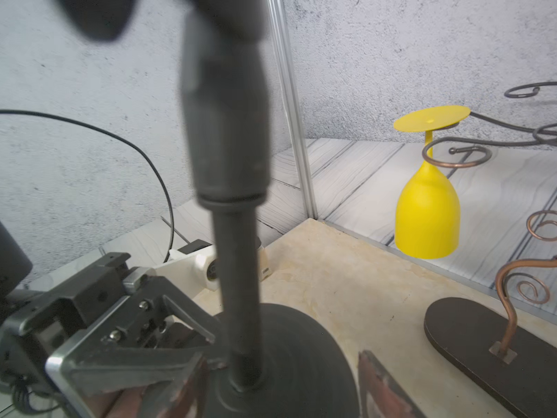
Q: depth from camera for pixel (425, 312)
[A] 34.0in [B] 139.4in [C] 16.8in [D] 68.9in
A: C
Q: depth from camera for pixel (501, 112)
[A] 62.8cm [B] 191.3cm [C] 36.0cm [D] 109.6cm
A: C
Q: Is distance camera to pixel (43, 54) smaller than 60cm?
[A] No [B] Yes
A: B
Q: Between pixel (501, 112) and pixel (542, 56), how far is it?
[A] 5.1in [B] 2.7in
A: B
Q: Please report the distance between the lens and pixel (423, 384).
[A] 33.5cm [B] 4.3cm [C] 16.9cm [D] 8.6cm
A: A
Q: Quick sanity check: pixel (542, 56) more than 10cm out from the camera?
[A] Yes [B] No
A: A
